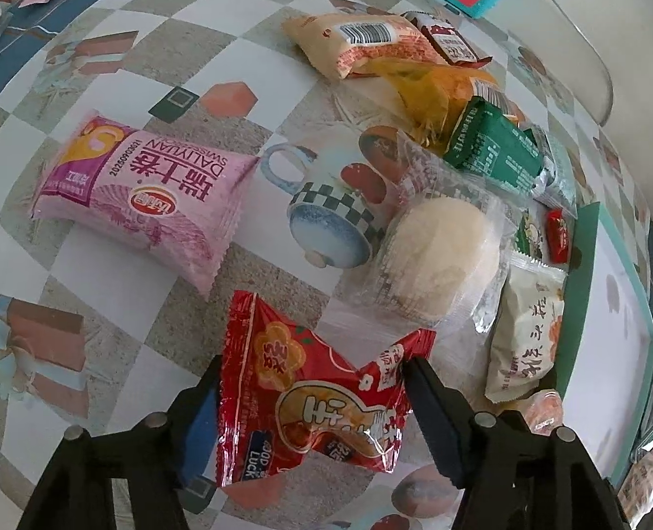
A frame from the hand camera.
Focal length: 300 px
measured distance pixel (423, 338) to pixel (81, 159) (cm)	15.4
lens-to-pixel (163, 156) distance (cm)	9.8
dist pixel (163, 156) to pixel (291, 270) (cm)	7.5
camera depth of pixel (423, 338) (cm)	10.7
